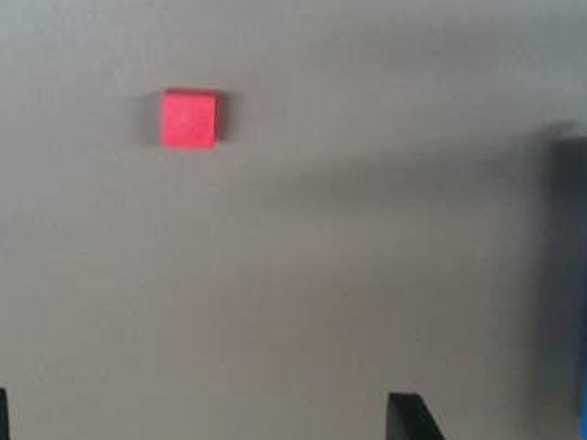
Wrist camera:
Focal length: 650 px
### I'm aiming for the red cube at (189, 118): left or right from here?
left

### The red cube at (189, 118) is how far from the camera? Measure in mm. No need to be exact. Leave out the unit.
426

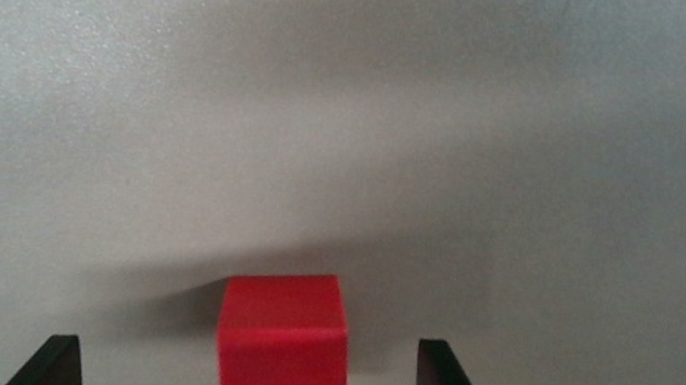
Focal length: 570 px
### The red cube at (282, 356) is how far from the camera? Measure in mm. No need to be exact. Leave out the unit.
141

